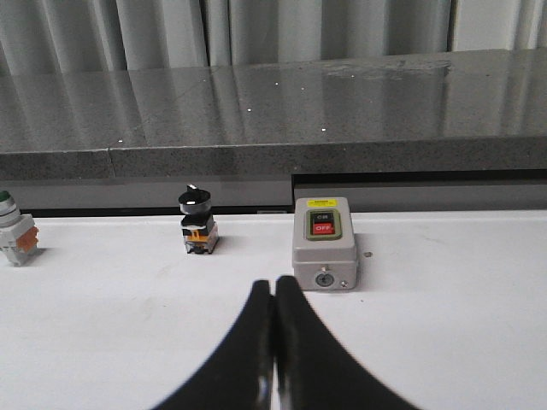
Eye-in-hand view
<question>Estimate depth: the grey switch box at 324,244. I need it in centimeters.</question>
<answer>37.7 cm.</answer>
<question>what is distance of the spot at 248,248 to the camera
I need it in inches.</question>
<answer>18.5 in.</answer>
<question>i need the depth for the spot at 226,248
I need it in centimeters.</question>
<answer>47.4 cm.</answer>
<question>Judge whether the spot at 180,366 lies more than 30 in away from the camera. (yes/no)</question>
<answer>No.</answer>
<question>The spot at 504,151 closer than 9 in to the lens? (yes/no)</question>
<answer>No.</answer>
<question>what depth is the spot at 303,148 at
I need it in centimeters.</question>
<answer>48.6 cm.</answer>
